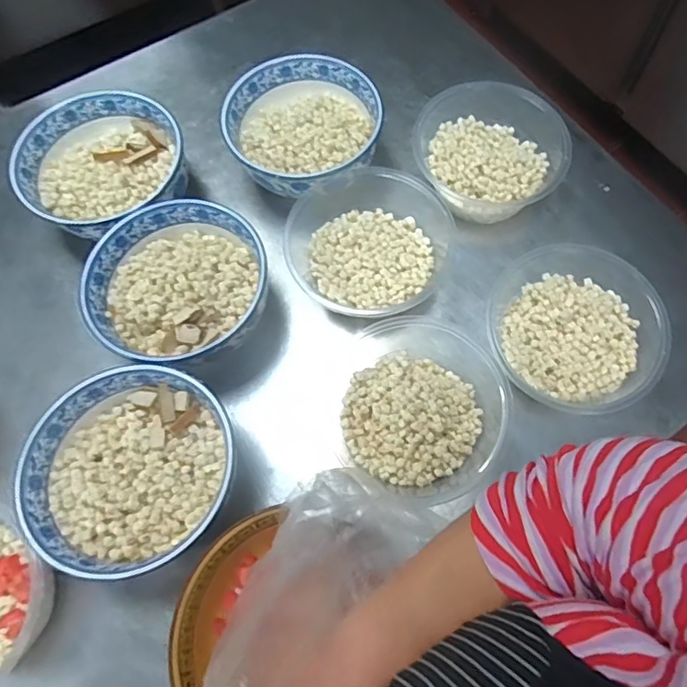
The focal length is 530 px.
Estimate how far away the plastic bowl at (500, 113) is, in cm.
61.3
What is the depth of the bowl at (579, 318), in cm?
54.1
